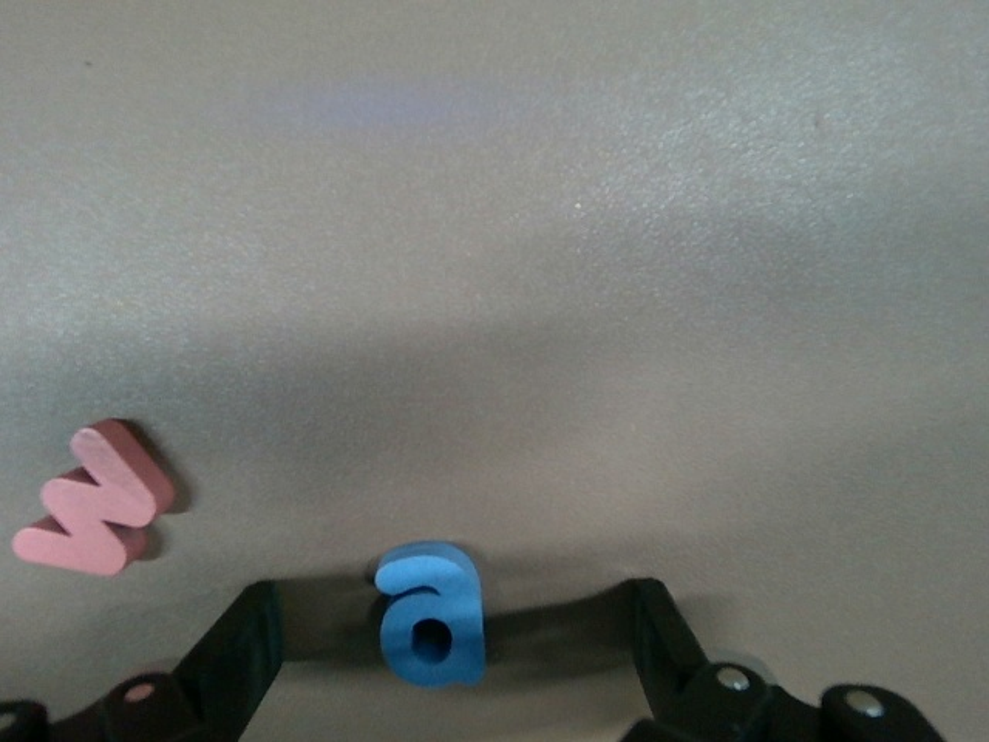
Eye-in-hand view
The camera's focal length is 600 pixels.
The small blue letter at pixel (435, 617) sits 0.027 m from the gripper's fingertips.
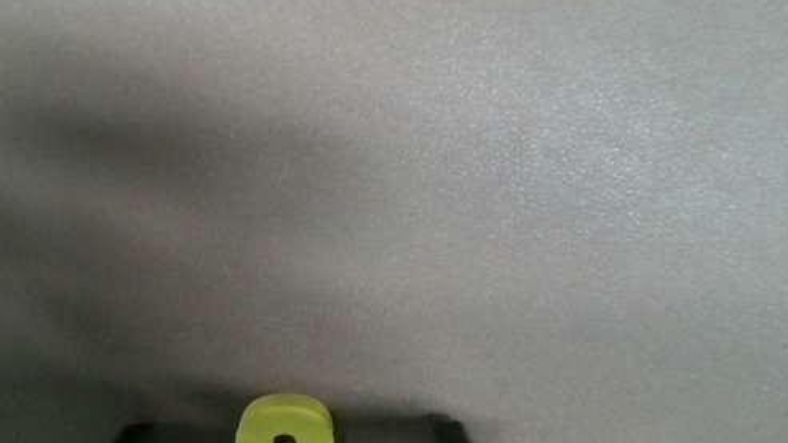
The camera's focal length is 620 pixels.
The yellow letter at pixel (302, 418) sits 0.027 m from the gripper's fingertips.
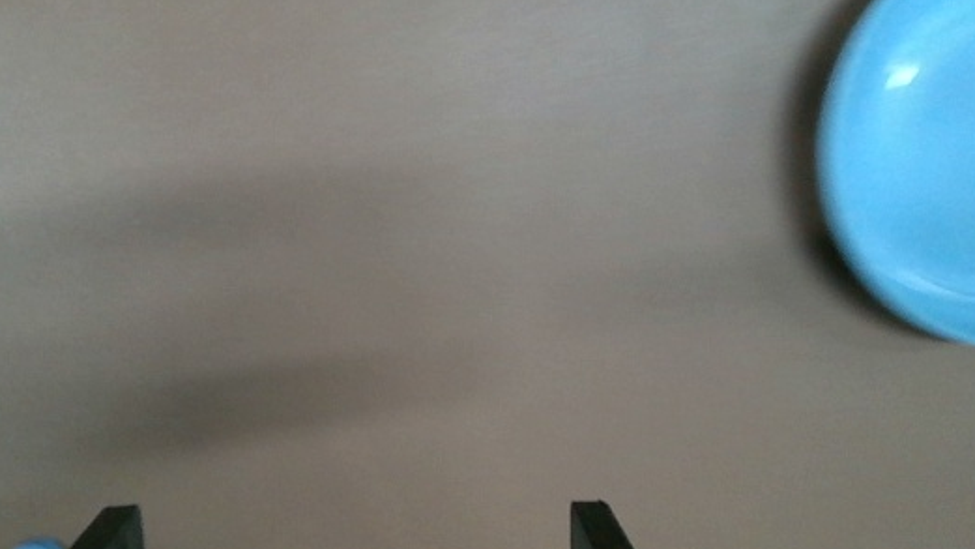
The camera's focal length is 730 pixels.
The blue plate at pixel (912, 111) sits 0.317 m from the gripper's fingertips.
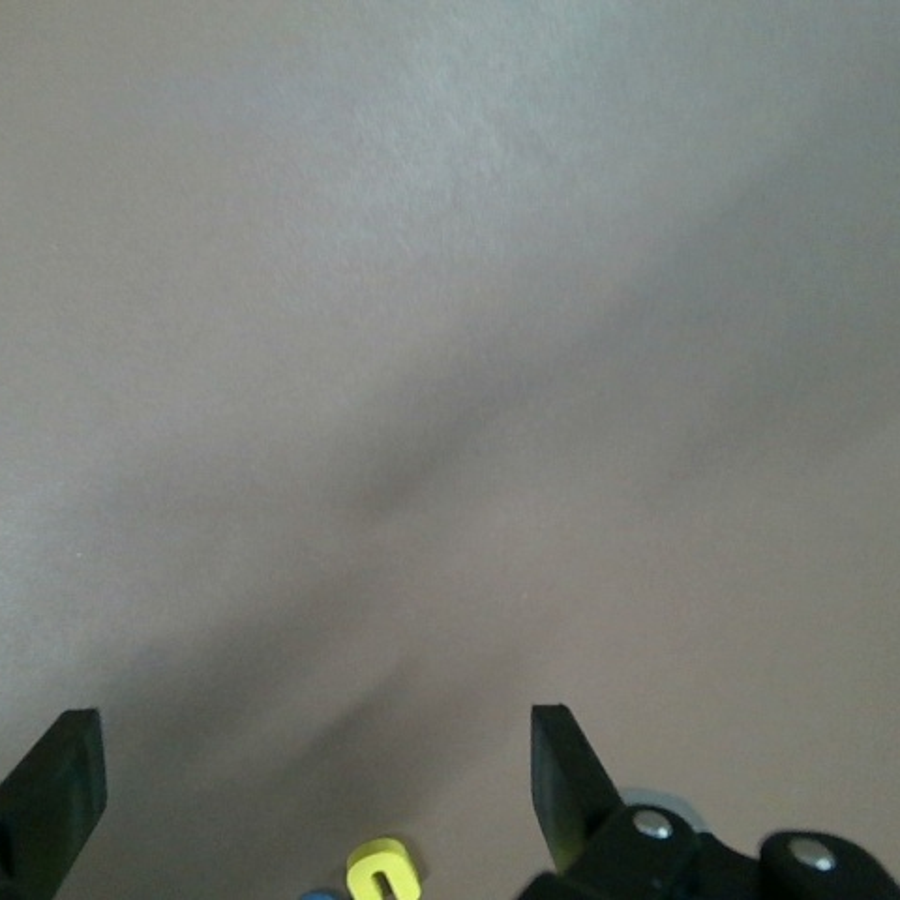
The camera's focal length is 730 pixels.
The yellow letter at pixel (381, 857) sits 0.130 m from the gripper's fingertips.
